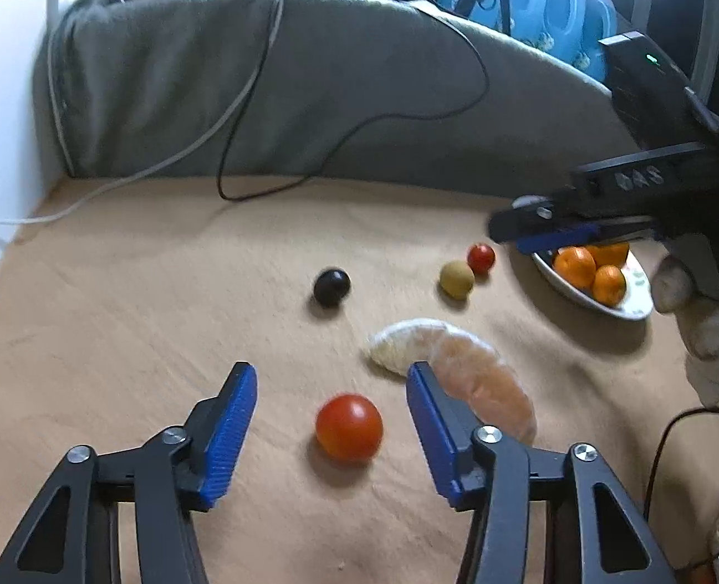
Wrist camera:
Input: What distance is the surface at (302, 44) from the camera at?
[A] 54.7 inches [B] 9.1 inches [C] 30.1 inches [D] 16.6 inches
Output: [B]
Input: Estimate, in the real 3D scene, the distance from the surface at (371, 236) to the surface at (302, 44).
[A] 7.1 inches [B] 4.0 inches
Output: [A]
Input: Depth order question: does the surface at (587, 142) come after the surface at (236, 468) going away from the camera?
[A] No [B] Yes
Output: [B]
Input: How far does the camera sit from the surface at (278, 358)?
[A] 7.1 inches [B] 10.3 inches
Output: [A]
Input: Depth to the surface at (371, 236), please.
[A] 10.8 inches [B] 49.3 inches [C] 23.0 inches
Output: [A]
